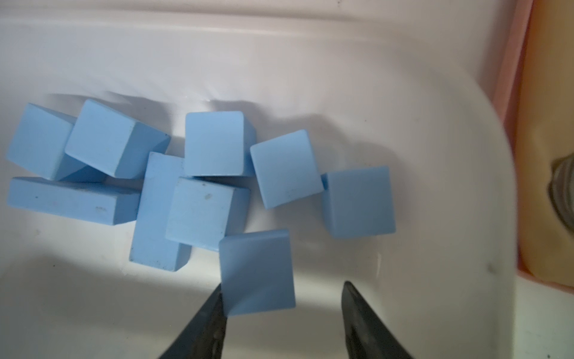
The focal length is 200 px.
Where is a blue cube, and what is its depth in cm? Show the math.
Pixel: (284, 157)
Opposite edges: (257, 177), (315, 160)
Size in pixels = sqrt((315 - 257)^2 + (177 - 160)^2) = 60 px
True size: about 2.9 cm
Depth = focal length * true size / size in pixels = 200 * 2.9 / 60 = 9.7 cm
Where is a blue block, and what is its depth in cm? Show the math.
Pixel: (258, 288)
Opposite edges: (221, 276), (292, 268)
Size in pixels = sqrt((292 - 221)^2 + (276 - 268)^2) = 71 px
True size: about 2.9 cm
Depth = focal length * true size / size in pixels = 200 * 2.9 / 71 = 8.2 cm
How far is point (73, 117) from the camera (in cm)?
11.0
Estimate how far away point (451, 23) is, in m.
0.13
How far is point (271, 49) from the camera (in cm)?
7.2
